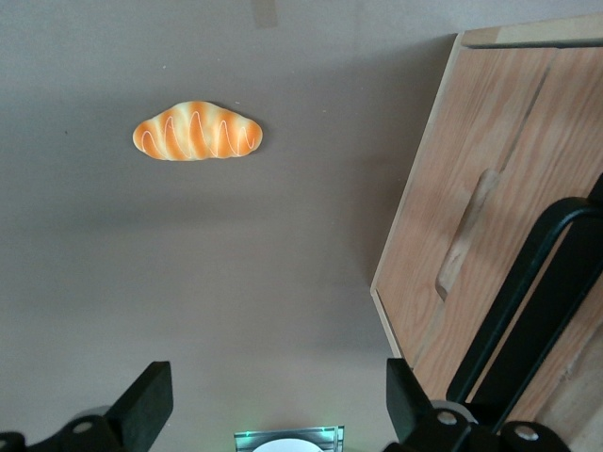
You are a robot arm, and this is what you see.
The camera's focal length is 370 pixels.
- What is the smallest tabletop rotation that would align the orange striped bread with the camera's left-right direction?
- 4 deg.
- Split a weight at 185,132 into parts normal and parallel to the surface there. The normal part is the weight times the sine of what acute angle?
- 84 deg.
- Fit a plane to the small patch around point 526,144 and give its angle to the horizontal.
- 89 deg.
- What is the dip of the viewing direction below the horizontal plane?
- 65 deg.
